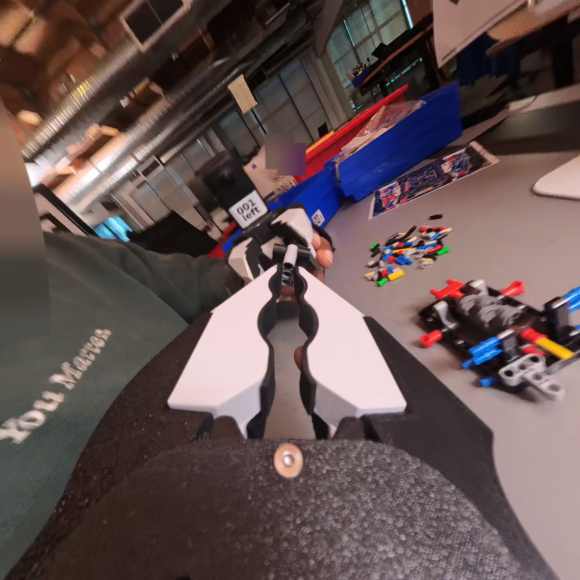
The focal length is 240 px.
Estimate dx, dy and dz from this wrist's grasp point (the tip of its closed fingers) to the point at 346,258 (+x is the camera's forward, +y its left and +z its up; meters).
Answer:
(0.256, -0.096, 0.039)

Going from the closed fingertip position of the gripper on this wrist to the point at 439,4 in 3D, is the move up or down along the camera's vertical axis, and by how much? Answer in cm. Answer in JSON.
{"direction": "up", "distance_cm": 35.6}

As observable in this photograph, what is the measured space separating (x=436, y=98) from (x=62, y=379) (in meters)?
0.741

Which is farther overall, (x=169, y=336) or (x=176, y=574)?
(x=169, y=336)

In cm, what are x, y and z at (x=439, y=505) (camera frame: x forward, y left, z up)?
(4.4, -2.7, -3.9)

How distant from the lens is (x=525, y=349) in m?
0.154

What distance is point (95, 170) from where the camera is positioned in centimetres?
456.3

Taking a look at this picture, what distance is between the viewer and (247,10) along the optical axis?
4.118 meters

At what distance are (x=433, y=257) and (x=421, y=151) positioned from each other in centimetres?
41.4

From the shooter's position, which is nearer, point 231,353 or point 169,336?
point 231,353

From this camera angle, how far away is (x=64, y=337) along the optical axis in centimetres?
22.5

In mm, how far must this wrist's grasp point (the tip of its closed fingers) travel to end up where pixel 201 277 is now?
334

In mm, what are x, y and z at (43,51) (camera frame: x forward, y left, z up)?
(2806, 2837, 2754)

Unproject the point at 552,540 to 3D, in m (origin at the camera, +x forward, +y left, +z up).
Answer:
(0.103, -0.111, -0.106)

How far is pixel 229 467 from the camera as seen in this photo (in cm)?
4.8

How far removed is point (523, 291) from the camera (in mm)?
190

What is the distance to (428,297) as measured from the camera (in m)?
0.243

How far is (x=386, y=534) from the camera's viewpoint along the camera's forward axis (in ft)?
0.133

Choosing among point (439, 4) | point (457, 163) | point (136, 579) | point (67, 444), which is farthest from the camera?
point (457, 163)

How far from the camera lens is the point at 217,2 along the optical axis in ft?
8.943

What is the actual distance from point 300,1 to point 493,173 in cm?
632.1

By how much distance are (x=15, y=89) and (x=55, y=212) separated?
4187 mm

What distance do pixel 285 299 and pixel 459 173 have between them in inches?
14.77

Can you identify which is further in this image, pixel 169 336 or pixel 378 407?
pixel 169 336

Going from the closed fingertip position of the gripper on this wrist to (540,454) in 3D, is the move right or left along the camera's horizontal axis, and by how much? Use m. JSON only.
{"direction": "right", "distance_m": 0.127}

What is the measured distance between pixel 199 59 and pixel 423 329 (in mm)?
6339

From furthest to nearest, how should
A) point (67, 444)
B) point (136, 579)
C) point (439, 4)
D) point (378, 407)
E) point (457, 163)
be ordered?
point (457, 163)
point (439, 4)
point (67, 444)
point (378, 407)
point (136, 579)
